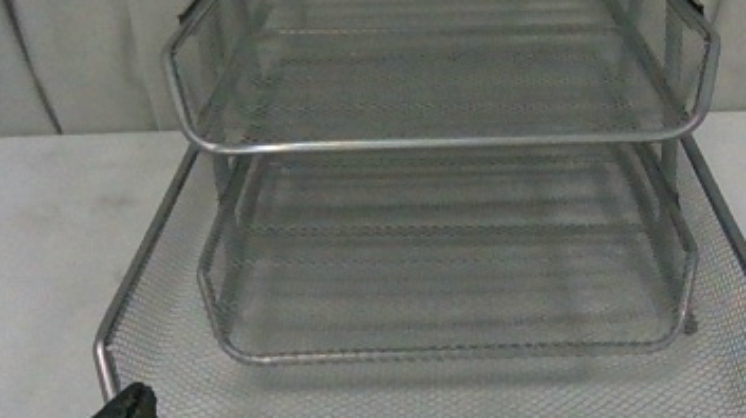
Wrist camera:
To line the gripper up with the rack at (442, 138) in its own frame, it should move 0.009 m to the right and 0.090 m down.
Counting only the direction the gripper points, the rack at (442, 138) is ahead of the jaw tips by 0.252 m.
